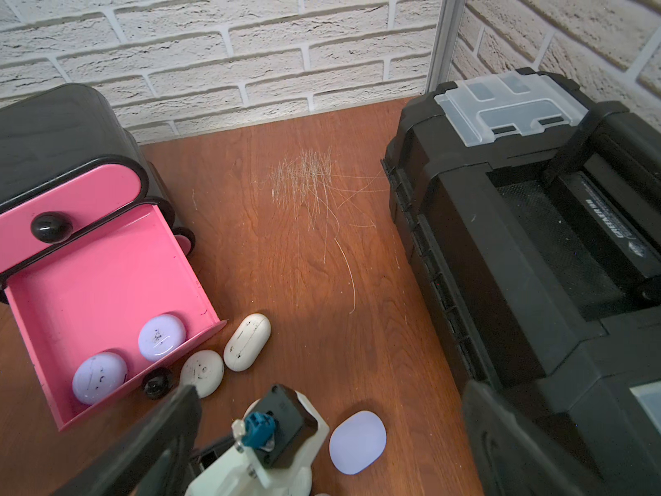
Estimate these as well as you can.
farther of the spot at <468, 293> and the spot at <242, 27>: the spot at <242, 27>
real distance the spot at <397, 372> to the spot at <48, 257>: 43 cm
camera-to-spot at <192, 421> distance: 9 cm
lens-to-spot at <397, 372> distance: 33 cm
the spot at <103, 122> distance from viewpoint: 34 cm
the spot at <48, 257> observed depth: 33 cm
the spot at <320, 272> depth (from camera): 41 cm
